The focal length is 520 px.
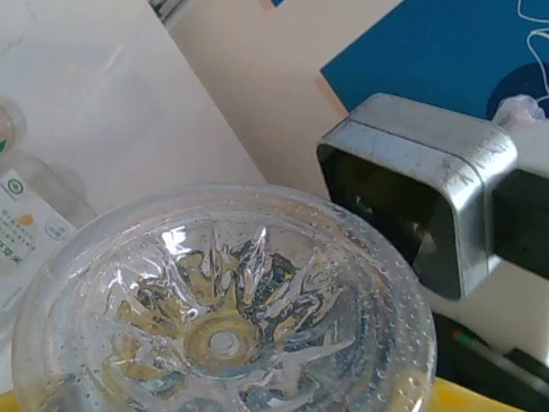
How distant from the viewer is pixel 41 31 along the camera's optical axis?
0.514 m

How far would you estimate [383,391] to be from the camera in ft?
0.239

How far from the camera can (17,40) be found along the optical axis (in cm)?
48.0

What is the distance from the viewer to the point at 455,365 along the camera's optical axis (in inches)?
5.76

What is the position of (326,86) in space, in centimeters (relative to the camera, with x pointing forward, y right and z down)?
(73.3, 7.1, -16.6)

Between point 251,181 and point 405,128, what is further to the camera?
point 251,181

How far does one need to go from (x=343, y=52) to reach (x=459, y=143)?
2.072 feet

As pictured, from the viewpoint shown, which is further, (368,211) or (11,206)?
(11,206)

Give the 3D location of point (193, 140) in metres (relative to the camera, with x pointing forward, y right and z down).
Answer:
(0.628, -0.099, -0.080)

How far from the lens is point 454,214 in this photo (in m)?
0.114

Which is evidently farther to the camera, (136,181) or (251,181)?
(251,181)

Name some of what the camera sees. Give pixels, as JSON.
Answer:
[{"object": "clear bottle", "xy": [223, 333]}]

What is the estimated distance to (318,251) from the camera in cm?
9.4

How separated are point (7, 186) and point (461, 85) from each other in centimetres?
54.6

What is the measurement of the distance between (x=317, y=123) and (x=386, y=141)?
2.078ft

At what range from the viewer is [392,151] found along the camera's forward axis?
4.83 inches

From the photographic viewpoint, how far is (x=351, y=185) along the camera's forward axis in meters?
0.139

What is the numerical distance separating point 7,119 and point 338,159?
30.9cm
